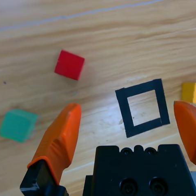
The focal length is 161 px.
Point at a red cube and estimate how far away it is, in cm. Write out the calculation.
Position in the image: (69, 64)
Endpoints: (57, 61), (82, 69)
Size in the image = sqrt((82 - 57)^2 + (69 - 61)^2) = 26 px
Actual size ≈ 4.1 cm
Depth = focal length * actual size / size in the image = 161 * 4.1 / 26 = 25.4 cm
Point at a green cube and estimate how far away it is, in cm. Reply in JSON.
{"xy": [18, 125], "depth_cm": 25.6}
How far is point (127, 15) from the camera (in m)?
0.313
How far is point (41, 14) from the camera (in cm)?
28.3
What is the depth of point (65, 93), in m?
0.304
